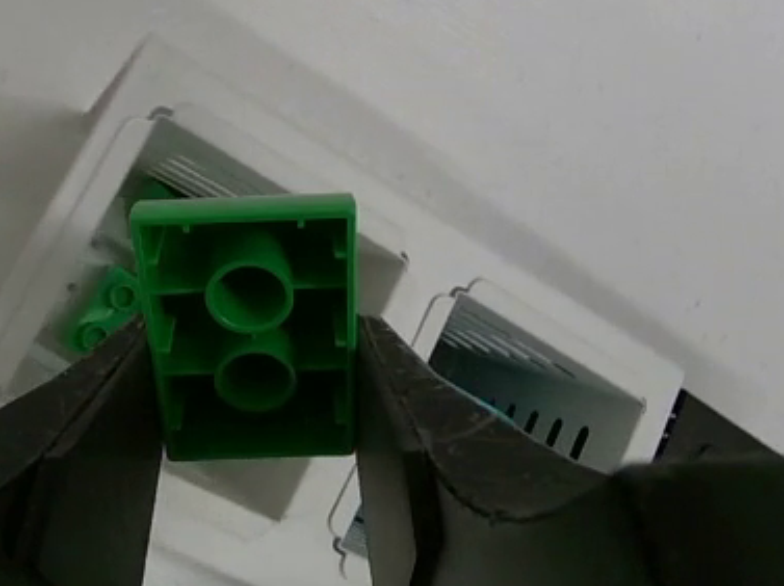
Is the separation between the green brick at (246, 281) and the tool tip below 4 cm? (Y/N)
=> Y
